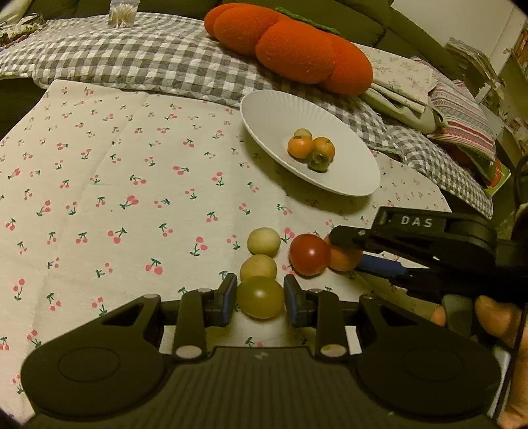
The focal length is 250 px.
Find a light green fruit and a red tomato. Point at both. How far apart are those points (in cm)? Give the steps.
Light green fruit: pixel (263, 240), depth ≈ 19.6 cm
Red tomato: pixel (309, 250), depth ≈ 19.8 cm
Offset across the image ≈ 3.9 cm
Depth offset = 19.8 − 19.6 = 0.2 cm
Straight-line distance = √(offset across the image² + depth offset²) = √(3.9² + 0.2²) = 3.9 cm
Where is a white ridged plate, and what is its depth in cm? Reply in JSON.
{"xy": [272, 115], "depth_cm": 32.2}
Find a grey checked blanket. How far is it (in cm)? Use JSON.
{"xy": [169, 54], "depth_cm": 29.7}
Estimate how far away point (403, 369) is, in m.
0.047
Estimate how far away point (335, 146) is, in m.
0.349
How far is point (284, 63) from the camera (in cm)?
31.4
